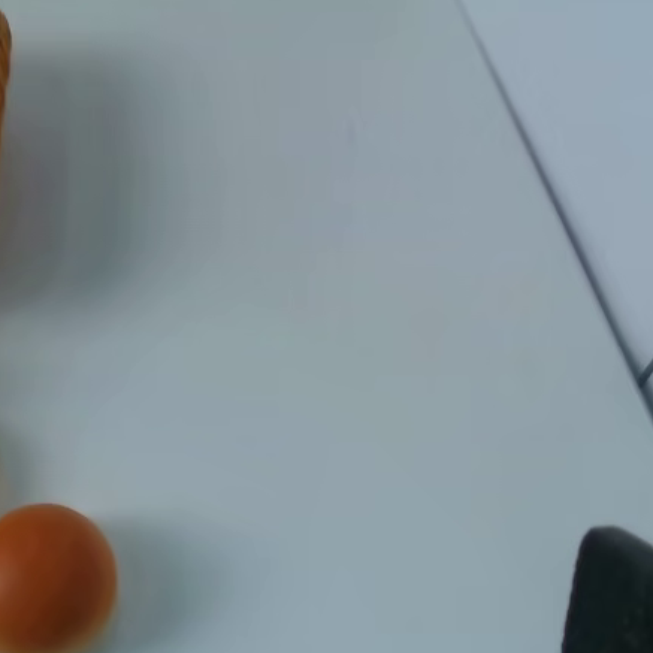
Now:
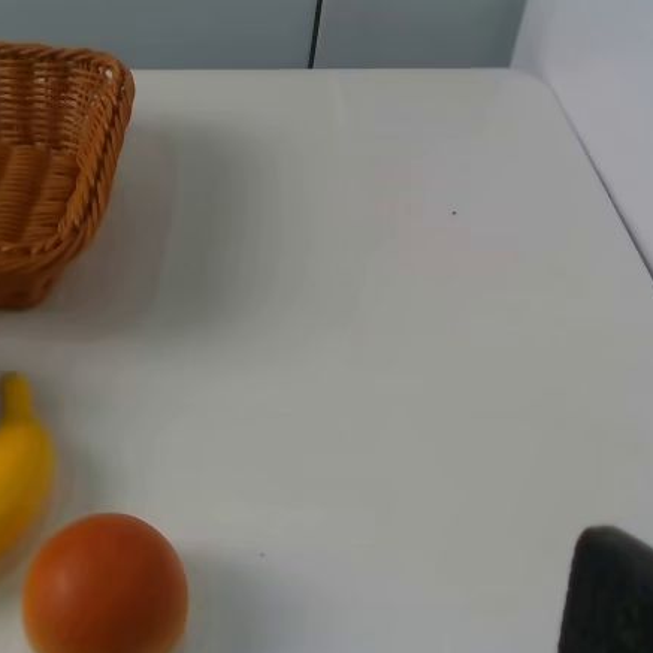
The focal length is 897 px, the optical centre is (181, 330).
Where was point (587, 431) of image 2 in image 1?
[480, 349]
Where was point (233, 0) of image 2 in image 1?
out of view
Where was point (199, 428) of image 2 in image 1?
[115, 393]
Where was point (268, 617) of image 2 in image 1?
[193, 573]
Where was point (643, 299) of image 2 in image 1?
[533, 203]
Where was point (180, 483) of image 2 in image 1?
[101, 452]
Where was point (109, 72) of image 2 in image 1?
out of view
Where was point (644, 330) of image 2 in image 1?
[534, 237]
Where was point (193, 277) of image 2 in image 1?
[96, 231]
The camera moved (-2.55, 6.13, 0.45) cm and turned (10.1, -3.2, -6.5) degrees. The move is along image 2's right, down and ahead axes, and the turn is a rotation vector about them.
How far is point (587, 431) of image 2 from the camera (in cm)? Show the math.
In image 1: (480, 349)
Lens distortion: small
Without the rotation = (480, 349) rotated by (-10.1, 3.2, 6.5) degrees = (531, 550)
Parallax in y = 550 − 431 = 119 px
Pixels from centre = 550 − 330 = 220 px
Depth = (focal length × move down − pixels from centre × move ahead) / parallax = (897 × 6.13 − 220 × 0.45) / 119 = (5498.61 − 99) / 119 = 5399.61 / 119 = 45.4 cm
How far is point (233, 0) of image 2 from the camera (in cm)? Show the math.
In image 1: out of view, so can't triangulate
Estimated depth ≈ 73.1 cm
